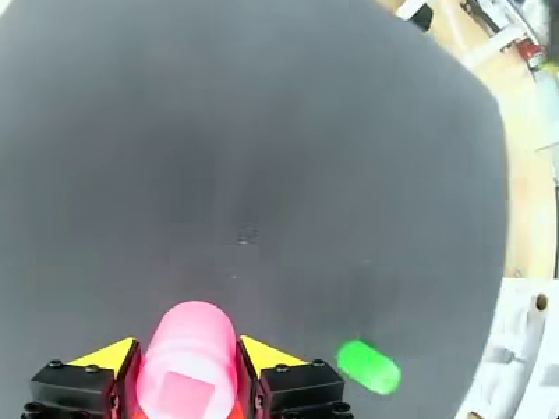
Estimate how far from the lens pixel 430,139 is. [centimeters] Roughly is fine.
27cm
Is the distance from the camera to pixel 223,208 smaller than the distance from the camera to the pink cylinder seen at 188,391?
No
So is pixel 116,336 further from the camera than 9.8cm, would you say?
Yes
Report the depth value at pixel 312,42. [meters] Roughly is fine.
0.25m
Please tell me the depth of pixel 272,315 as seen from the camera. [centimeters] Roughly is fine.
21cm
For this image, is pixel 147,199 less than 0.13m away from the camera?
No
